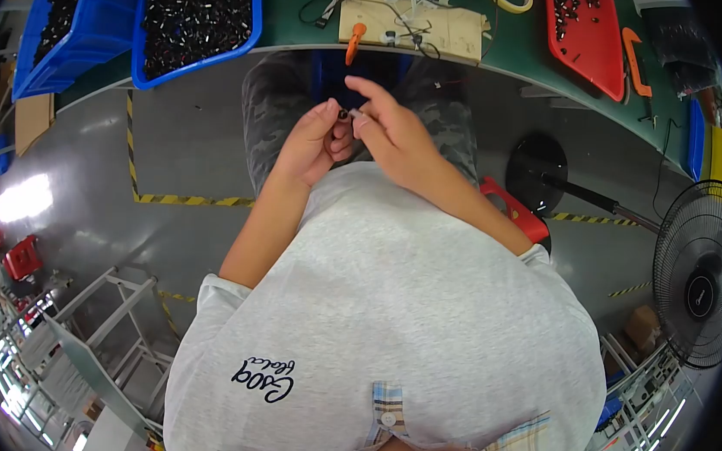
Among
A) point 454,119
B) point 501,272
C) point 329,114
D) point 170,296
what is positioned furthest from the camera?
point 170,296

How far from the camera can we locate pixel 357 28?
270mm

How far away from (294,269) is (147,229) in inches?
55.69

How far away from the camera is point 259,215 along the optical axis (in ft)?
1.145

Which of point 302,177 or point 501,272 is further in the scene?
point 302,177

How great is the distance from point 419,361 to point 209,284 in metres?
0.316

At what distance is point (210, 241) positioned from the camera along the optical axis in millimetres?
1186

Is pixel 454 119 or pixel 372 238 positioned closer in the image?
pixel 372 238

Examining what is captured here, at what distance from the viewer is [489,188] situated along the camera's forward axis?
963 millimetres

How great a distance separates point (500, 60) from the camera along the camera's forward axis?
1.173 feet

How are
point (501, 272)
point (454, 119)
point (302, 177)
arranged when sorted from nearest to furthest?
point (501, 272) < point (302, 177) < point (454, 119)

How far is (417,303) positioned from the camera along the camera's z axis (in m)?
0.241

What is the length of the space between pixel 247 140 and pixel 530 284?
56.5 cm

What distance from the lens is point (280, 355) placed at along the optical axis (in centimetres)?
21.1

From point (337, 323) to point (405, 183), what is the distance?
169 mm

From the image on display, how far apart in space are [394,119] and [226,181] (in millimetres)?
1058

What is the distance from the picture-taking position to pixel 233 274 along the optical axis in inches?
14.31

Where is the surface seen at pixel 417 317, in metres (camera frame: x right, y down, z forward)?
(0.052, 0.084, 0.228)

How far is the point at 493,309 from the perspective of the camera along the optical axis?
0.743 ft

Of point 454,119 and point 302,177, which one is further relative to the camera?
point 454,119

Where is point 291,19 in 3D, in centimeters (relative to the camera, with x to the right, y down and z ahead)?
(-9.4, -28.9, 28.0)

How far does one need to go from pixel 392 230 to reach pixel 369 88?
17.1 centimetres

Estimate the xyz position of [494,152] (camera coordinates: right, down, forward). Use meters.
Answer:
(0.636, -0.338, 1.110)
